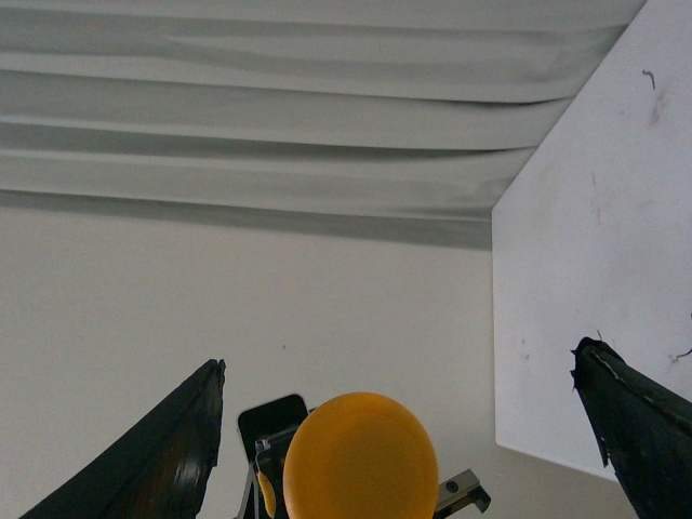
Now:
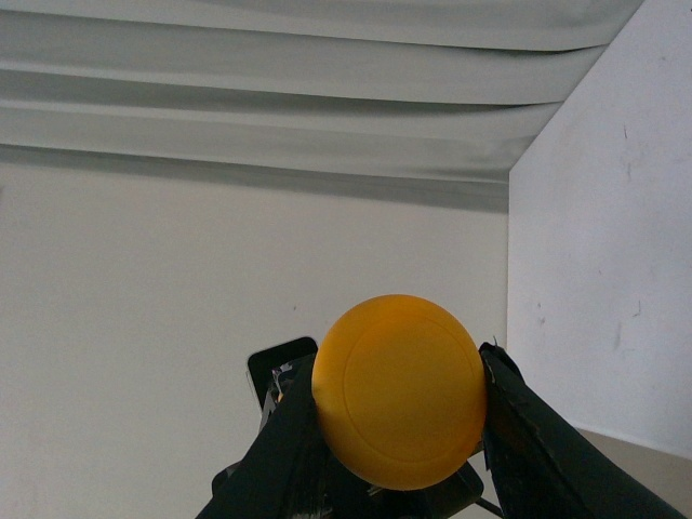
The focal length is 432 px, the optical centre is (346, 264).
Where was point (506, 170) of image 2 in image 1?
[488, 208]
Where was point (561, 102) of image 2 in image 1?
[536, 147]
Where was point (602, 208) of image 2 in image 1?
[577, 248]
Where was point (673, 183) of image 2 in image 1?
[637, 227]
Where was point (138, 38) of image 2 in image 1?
[134, 94]
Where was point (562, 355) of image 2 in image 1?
[547, 391]
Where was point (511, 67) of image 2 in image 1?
[487, 117]
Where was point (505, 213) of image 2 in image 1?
[489, 250]
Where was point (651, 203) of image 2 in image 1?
[620, 246]
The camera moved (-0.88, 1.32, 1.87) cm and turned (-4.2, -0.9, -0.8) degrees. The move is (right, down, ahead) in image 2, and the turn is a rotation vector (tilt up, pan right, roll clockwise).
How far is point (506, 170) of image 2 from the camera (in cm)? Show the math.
Same point in image 1: (488, 208)
Lens distortion: small
Corrected for the turn = (488, 208) rotated by (4.2, 0.9, 0.8) degrees = (498, 177)
Shift in x = 498 - 506 = -8 px, too small to triangulate
Estimated depth ~ 87.8 cm
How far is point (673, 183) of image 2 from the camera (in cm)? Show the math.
Same point in image 1: (637, 227)
Lens distortion: small
Corrected for the turn = (637, 227) rotated by (4.2, 0.9, 0.8) degrees = (650, 198)
Shift in x = 650 - 673 = -23 px
Pixels from centre = 650 - 346 = 304 px
Depth = (focal length * move right - pixels from centre * move ahead) / shift = (432 * (-0.88) - 304 * 1.87) / (-23) = (-380.16 - 568.48) / (-23) = -948.64 / (-23) = 41.2 cm
